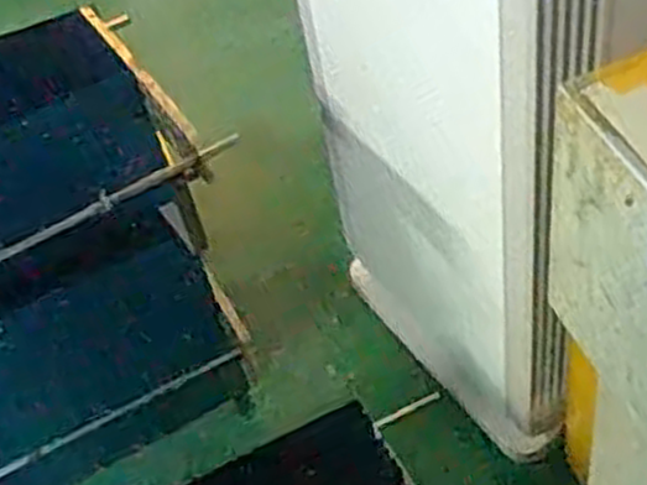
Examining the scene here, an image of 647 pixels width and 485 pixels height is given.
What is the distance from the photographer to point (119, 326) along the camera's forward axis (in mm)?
1581

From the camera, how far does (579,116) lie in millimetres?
668

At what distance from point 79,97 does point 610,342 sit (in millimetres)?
999

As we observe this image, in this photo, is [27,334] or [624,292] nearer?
[624,292]

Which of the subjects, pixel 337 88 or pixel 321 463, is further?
pixel 337 88

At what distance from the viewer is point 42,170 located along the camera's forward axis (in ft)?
4.76

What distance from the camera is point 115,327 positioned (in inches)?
62.21

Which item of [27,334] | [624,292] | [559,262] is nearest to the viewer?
[624,292]

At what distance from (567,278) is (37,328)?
979 mm

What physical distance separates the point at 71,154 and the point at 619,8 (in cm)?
81.1

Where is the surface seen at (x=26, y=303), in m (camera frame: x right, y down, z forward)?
(-0.449, 0.094, 1.506)

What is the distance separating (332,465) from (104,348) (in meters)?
0.46

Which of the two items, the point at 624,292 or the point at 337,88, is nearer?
the point at 624,292

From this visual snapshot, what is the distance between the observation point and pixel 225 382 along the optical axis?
1.67m

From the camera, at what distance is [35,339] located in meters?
1.53

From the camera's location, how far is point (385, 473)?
52.09 inches

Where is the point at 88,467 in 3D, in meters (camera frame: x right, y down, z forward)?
(-0.395, 0.381, 1.658)

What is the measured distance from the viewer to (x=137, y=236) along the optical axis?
60.48 inches

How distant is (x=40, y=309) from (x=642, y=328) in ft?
3.52

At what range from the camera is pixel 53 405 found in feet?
5.20

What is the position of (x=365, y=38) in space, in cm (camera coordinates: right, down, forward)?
(7.0, -33.1, 156.6)

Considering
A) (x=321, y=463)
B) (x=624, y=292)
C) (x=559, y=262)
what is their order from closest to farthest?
1. (x=624, y=292)
2. (x=559, y=262)
3. (x=321, y=463)

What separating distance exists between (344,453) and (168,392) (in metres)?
0.42
